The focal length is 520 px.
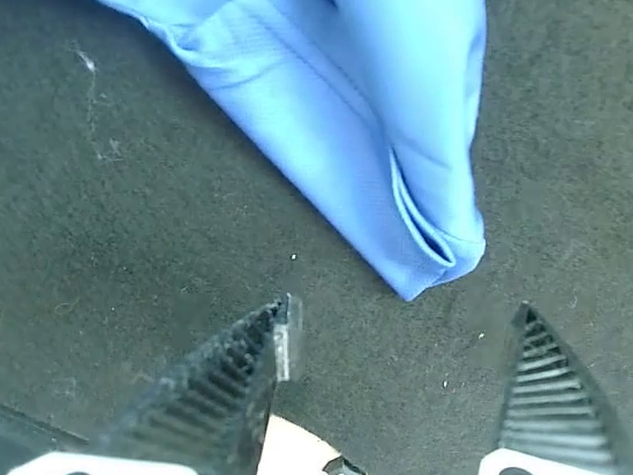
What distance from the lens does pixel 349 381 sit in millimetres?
225

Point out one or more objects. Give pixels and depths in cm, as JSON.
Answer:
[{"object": "blue shirt", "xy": [343, 111], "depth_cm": 17.3}]

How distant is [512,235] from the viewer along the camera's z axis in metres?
0.198

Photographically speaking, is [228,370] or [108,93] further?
[108,93]

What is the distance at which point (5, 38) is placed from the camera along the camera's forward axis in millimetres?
177

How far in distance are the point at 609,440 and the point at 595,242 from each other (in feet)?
0.424

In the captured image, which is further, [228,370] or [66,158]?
[66,158]

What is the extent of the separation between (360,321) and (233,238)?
0.062 m

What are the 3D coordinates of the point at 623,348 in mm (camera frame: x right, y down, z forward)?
(125, 45, 216)

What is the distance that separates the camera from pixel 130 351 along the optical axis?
22.2cm

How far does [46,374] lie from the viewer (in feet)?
0.746

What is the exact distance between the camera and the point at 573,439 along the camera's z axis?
3.43 inches

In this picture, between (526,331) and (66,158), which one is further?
(66,158)

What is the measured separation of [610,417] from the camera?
0.298 feet

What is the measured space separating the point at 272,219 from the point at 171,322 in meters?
0.063

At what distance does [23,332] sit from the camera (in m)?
0.220

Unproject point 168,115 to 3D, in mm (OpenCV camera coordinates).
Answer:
(-52, -43, 185)

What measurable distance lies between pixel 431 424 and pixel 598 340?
0.255ft
